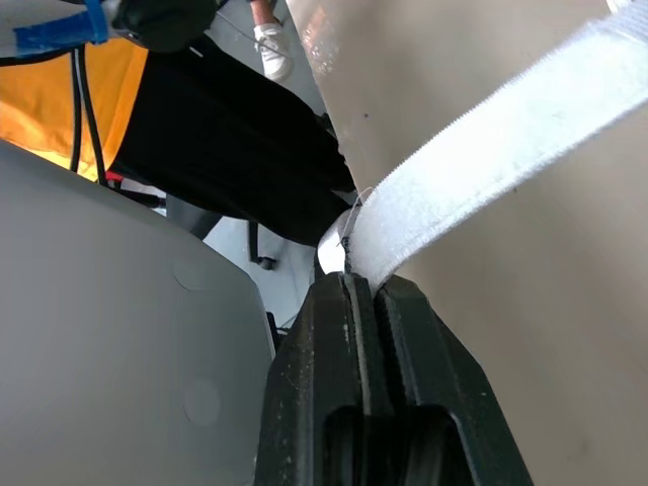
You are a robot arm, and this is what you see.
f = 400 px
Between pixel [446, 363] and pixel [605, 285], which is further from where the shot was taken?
pixel [605, 285]

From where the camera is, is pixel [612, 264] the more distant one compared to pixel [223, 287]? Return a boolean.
false

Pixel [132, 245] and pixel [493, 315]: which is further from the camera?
pixel [132, 245]

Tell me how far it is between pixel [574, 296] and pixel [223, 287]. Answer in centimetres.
14.9

